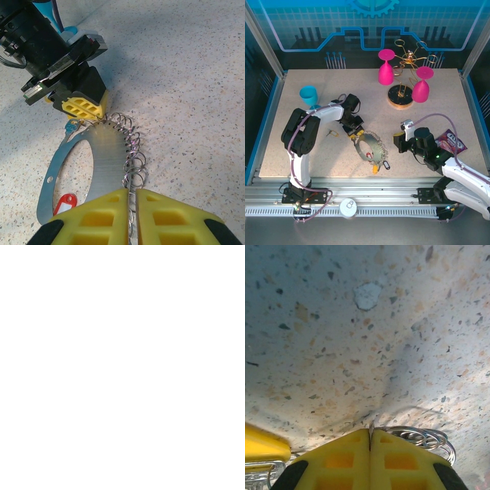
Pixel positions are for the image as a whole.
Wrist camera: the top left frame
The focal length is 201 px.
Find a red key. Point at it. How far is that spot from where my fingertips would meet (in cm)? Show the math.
Where the fingertips would meet: pixel (132, 198), depth ≈ 9.3 cm
Red key: pixel (65, 203), depth ≈ 24.0 cm
Ahead = object depth - fingertip depth = 24.0 - 9.3 = 14.7 cm
Right of the fingertips ≈ -7.8 cm
Down from the fingertips ≈ 6.0 cm
Straight-line distance = sqrt(ahead^2 + right^2 + down^2) = sqrt(14.7^2 + (-7.8)^2 + 6.0^2) = 17.7 cm
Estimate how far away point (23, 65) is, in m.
0.213
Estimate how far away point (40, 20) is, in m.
0.208
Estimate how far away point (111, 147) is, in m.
0.266
